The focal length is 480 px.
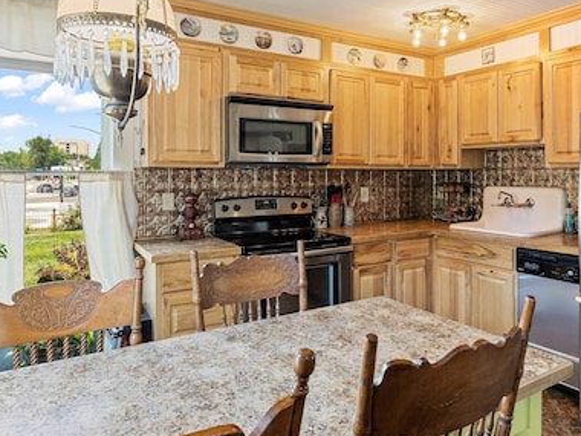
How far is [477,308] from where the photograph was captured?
3280 mm

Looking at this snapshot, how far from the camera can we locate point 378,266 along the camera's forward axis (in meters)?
3.47

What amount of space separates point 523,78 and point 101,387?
323 centimetres

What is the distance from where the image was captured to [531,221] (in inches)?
137

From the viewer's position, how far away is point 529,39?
320cm

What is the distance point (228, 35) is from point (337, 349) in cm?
253

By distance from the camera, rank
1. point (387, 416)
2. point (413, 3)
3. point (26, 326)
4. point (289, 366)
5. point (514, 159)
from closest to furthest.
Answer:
point (387, 416)
point (289, 366)
point (26, 326)
point (413, 3)
point (514, 159)

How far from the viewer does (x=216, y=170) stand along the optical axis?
11.7ft

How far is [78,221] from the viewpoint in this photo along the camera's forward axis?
331 cm

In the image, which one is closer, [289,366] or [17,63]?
[289,366]

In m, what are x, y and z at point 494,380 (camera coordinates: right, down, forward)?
(0.40, 0.32, 0.92)

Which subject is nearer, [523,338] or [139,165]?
[523,338]

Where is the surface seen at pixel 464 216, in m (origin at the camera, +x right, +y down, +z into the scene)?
(1.53, -0.01, 4.04)

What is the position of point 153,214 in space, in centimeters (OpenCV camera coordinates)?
(-88, -3, 339)

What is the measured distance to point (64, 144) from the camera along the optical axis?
10.6ft

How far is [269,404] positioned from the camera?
1.14m

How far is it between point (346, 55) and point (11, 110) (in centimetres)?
225

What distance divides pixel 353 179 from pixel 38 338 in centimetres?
292

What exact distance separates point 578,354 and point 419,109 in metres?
2.30

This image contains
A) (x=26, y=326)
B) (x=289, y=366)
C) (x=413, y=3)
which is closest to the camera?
(x=289, y=366)

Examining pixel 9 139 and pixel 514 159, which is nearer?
pixel 9 139

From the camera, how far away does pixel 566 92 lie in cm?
293

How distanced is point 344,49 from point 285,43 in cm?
52
